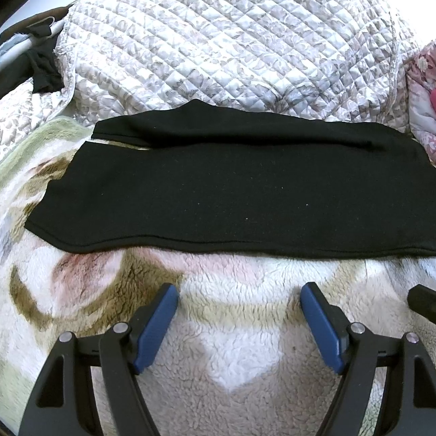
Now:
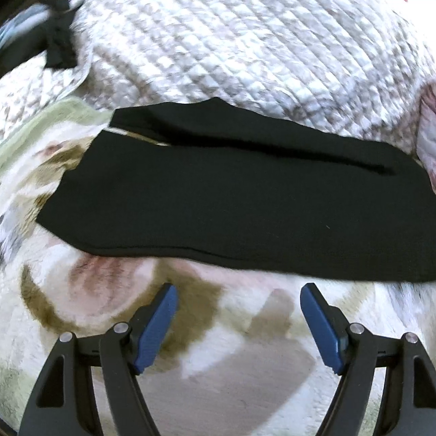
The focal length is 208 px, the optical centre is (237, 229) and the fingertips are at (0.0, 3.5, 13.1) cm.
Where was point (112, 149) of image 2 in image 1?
[95, 158]
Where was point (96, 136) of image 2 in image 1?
[79, 147]
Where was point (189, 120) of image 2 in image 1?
[171, 124]
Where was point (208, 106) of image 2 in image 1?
[189, 109]
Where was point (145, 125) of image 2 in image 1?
[127, 133]
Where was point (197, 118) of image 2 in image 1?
[180, 121]
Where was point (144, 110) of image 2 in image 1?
[126, 119]
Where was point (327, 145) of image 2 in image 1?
[314, 131]
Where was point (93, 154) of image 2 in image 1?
[77, 164]
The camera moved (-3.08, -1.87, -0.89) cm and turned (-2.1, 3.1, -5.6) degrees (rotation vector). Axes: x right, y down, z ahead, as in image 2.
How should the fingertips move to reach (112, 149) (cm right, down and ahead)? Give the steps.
Match in image 1: (95, 158)
Lens distortion: too large to triangulate
Estimated depth ≈ 18.2 cm
Right of the camera ≈ -13.5 cm
Down from the camera ≈ -8.6 cm
Offset = (right, down, depth) − fingertips = (-13.5, -8.6, 18.2) − (0.0, 3.5, 13.1) = (-13.5, -12.1, 5.1) cm
Between the fingers? no
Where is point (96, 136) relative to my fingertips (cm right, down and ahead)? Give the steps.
Match in image 1: (79, 147)
Lens distortion: too large to triangulate
Estimated depth ≈ 18.5 cm
Right of the camera ≈ -16.7 cm
Down from the camera ≈ -11.0 cm
Offset = (right, down, depth) − fingertips = (-16.7, -11.0, 18.5) − (0.0, 3.5, 13.1) = (-16.7, -14.5, 5.4) cm
Between the fingers? no
